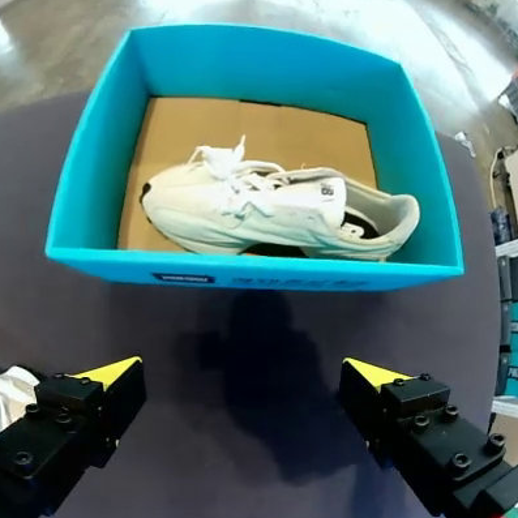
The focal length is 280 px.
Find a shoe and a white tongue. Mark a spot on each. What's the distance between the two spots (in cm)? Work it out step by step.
Shoe: pixel (221, 202), depth ≈ 24.7 cm
White tongue: pixel (322, 193), depth ≈ 22.9 cm
Offset in the image plane ≈ 9.0 cm
Depth offset = 24.7 - 22.9 = 1.8 cm
Straight-line distance = sqrt(offset in the image plane^2 + depth offset^2) = sqrt(9.0^2 + 1.8^2) = 9.2 cm
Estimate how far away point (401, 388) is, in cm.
7.1
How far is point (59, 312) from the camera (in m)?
0.29
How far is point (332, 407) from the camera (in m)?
0.30
